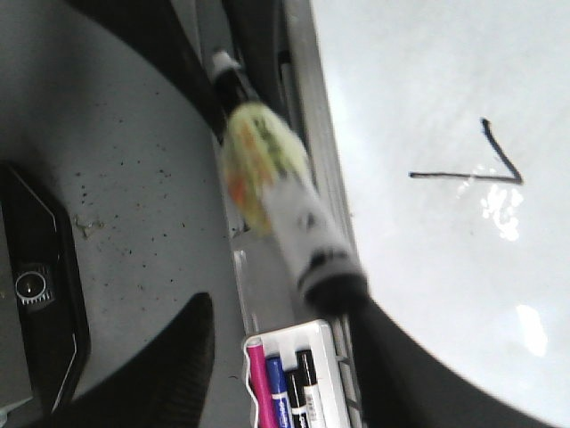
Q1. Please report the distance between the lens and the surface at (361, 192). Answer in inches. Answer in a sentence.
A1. In this image, the depth of the surface at (361, 192) is roughly 11.0 inches.

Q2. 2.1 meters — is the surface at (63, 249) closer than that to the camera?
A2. Yes

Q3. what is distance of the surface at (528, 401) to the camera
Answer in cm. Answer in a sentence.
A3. The surface at (528, 401) is at a depth of 23.0 centimeters.

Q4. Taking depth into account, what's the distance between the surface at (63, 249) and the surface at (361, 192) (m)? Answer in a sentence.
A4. The actual distance between the surface at (63, 249) and the surface at (361, 192) is close to 0.813 meters.

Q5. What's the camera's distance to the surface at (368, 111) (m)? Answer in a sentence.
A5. The surface at (368, 111) appears at a camera distance of 0.277 meters.

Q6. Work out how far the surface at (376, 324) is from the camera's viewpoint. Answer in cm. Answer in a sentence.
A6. Looking through the camera, the surface at (376, 324) is about 9.4 centimeters away.

